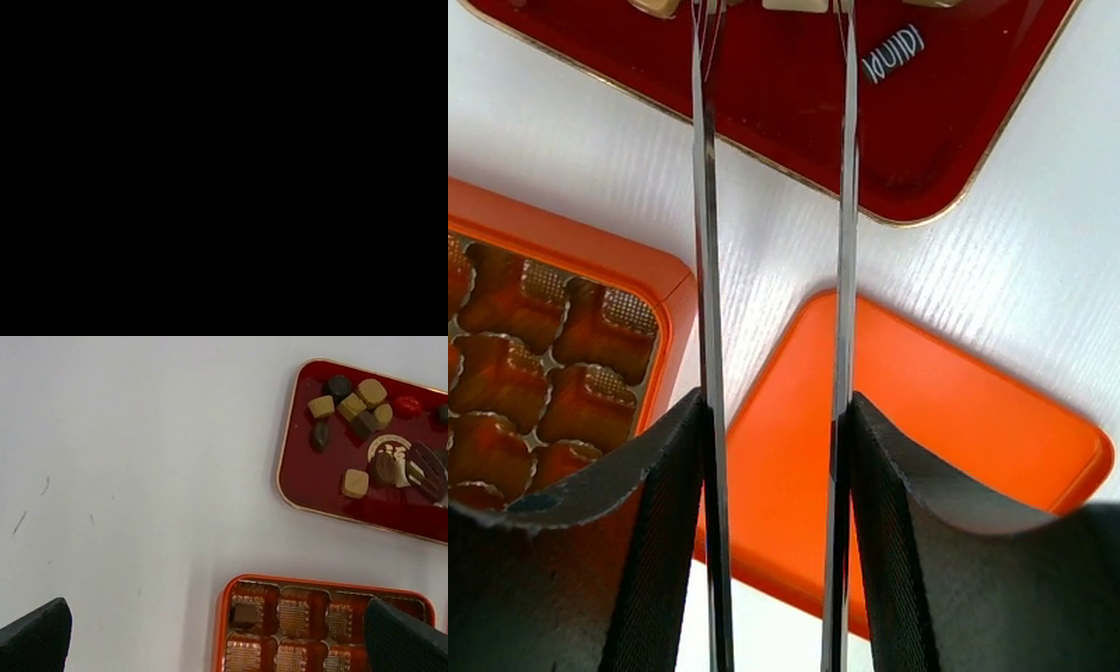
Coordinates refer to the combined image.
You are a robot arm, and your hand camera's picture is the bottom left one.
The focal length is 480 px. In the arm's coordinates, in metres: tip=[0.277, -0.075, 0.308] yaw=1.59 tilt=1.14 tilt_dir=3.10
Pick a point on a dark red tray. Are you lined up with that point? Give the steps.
Dark red tray: at (306, 492)
Spot straight below the gripper: (180, 659)
Gap right in the image ~ 0.120 m
Gap up in the image ~ 0.161 m
Image right, in the arm's axes = (cos(yaw), sin(yaw)) = (cos(1.59), sin(1.59)) = (-0.019, 1.000)
Image up, in the arm's axes = (-sin(yaw), cos(yaw)) = (-1.000, -0.019)
Move = gap right * image right + gap up * image up = 0.120 * (-0.019, 1.000) + 0.161 * (-1.000, -0.019) = (-0.163, 0.117) m
Target = tip + move = (0.277, -0.075) + (-0.163, 0.117) = (0.114, 0.042) m
Length of the move = sqrt((-0.163)**2 + 0.117**2) = 0.201 m
Lined up (within 0.02 m)? 0.201 >= 0.02, so no
